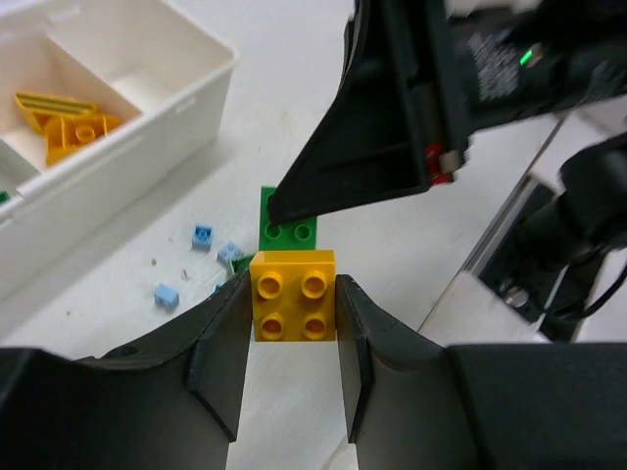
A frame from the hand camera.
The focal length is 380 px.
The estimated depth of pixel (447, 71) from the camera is 171 mm.
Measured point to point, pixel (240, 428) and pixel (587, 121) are 653 mm apart.
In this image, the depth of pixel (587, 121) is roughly 588 mm.
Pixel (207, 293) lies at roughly 315 mm from the camera.
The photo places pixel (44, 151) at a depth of 330 mm.
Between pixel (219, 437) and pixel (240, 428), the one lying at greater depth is pixel (240, 428).
